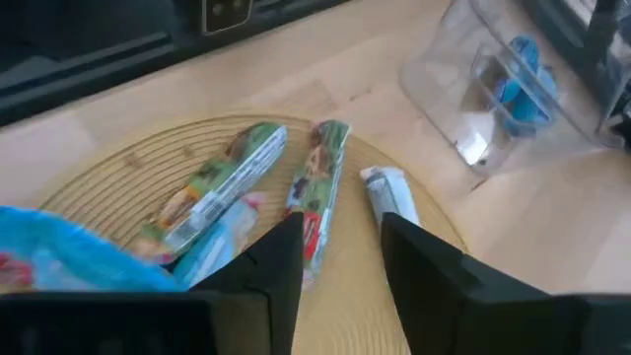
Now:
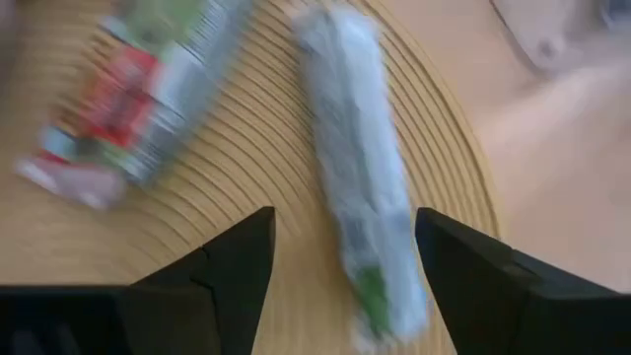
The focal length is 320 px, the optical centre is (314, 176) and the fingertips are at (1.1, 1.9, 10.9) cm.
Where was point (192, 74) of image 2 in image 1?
[329, 217]
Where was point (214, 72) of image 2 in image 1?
[333, 212]
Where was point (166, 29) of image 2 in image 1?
[318, 201]
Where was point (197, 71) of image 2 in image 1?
[330, 215]
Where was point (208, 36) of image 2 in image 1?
[332, 199]
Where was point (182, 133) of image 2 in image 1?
[325, 244]
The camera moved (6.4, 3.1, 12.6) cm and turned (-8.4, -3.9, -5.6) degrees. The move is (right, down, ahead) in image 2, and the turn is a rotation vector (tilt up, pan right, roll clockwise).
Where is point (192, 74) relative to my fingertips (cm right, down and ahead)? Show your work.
Same point in image 1: (329, 217)
Lens distortion: small
Corrected for the turn = (329, 217) rotated by (8.4, 3.9, 5.6) degrees = (349, 172)
Disparity in x = 349 − 192 = 157 px
Pixels from centre = 349 − 314 = 35 px
Depth = (focal length × move right − pixels from centre × move ahead) / disparity = (320 × 6.4 − 35 × 12.6) / 157 = (2048 − 441) / 157 = 1607 / 157 = 10.2 cm
Right of the camera = (x − centre x) × depth / focal length = (192 − 314) × 10.2 / 320 = -3.9 cm
Down from the camera = (y − centre y) × depth / focal length = (74 − 176) × 10.2 / 320 = -3.3 cm
Offset = (right, down, depth) − fingertips = (-3.9, -3.3, 10.2) − (1.1, 1.9, 10.9) = (-5.0, -5.2, -0.7) cm
Would the fingertips close on that exact spot? no
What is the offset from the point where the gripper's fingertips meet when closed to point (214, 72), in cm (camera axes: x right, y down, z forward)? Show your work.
Same point in image 1: (333, 212)
Lens distortion: small
Corrected for the turn = (333, 212) rotated by (8.4, 3.9, 5.6) degrees = (353, 168)
Disparity in x = 353 − 214 = 139 px
Pixels from centre = 353 − 314 = 39 px
Depth = (focal length × move right − pixels from centre × move ahead) / disparity = (320 × 6.4 − 39 × 12.6) / 139 = (2048 − 491.4) / 139 = 1556.6 / 139 = 11.2 cm
Right of the camera = (x − centre x) × depth / focal length = (214 − 314) × 11.2 / 320 = -3.5 cm
Down from the camera = (y − centre y) × depth / focal length = (72 − 176) × 11.2 / 320 = -3.6 cm
Offset = (right, down, depth) − fingertips = (-3.5, -3.6, 11.2) − (1.1, 1.9, 10.9) = (-4.6, -5.5, 0.3) cm
Would the fingertips close on that exact spot? no
